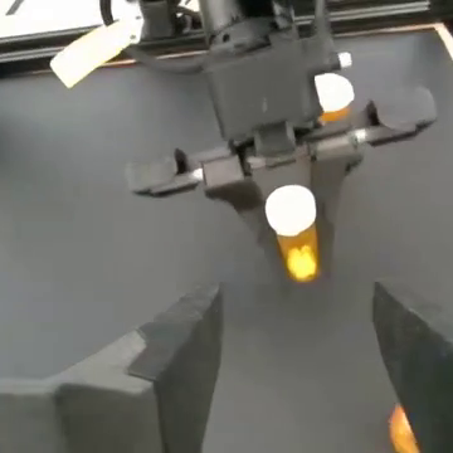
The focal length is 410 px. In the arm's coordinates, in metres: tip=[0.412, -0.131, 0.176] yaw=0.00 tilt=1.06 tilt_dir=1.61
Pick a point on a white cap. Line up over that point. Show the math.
White cap: pixel (292, 200)
Where the gripper would land: below the picture
Gap right in the picture ≈ 0.004 m
Gap up in the picture ≈ 0.099 m
Picture right, in the arm's axes = (cos(yaw), sin(yaw)) = (cos(0.00), sin(0.00)) = (1.000, 0.000)
Picture up, in the arm's axes = (-sin(yaw), cos(yaw)) = (0.000, 1.000)
Move = gap right × picture right + gap up × picture up = 0.004 × (1.000, 0.000) + 0.099 × (0.000, 1.000) = (0.004, 0.099) m
Target = tip + move = (0.412, -0.131) + (0.004, 0.099) = (0.416, -0.032) m
Length of the move = √(0.004² + 0.099²) = 0.099 m
Lined up already (within 0.02 m)? 0.099 ≥ 0.02, so no
